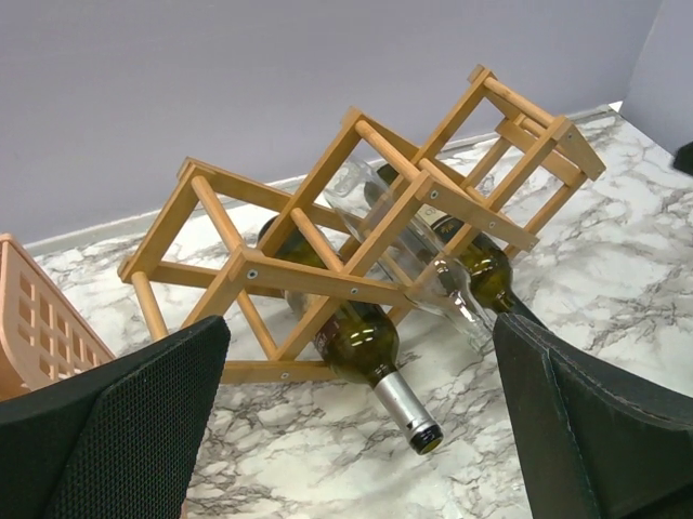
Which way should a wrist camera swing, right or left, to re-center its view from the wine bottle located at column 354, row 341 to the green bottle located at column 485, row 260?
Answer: right
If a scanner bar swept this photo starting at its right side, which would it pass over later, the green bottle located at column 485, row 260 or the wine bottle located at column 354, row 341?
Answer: the wine bottle
